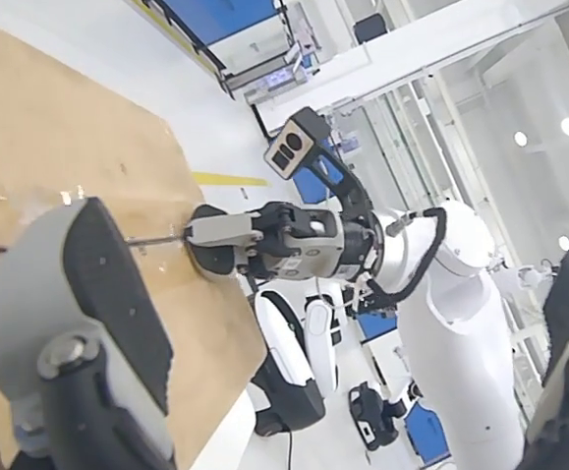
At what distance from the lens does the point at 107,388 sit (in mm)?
81

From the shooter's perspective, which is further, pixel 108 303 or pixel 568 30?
pixel 568 30

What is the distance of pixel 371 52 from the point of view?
6.720 m

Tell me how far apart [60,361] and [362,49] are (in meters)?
7.312

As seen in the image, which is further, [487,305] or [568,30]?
[568,30]

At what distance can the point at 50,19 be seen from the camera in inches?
84.94

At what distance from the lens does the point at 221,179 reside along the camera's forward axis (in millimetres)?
3911

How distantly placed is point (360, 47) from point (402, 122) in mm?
1885

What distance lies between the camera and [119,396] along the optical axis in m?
0.082

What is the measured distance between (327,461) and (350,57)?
5.513m

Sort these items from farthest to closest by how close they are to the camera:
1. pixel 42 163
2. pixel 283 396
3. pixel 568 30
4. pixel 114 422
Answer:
pixel 568 30, pixel 283 396, pixel 42 163, pixel 114 422

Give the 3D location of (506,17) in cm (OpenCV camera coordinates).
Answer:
(321.2, -317.8, 631.8)

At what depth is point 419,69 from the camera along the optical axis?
6.728 m

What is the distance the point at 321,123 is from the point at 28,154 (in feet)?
0.855

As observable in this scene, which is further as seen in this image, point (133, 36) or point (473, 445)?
point (133, 36)

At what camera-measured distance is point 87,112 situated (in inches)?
11.59

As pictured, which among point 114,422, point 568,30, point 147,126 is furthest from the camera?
point 568,30

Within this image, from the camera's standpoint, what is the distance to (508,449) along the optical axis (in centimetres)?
42.0

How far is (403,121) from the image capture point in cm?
821.9

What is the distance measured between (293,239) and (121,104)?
162mm

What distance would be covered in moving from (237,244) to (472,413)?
0.860 feet

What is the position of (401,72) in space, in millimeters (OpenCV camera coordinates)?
(1720, -2406, 6680)

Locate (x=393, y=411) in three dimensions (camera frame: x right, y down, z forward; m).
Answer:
(1.117, 1.814, 4.784)
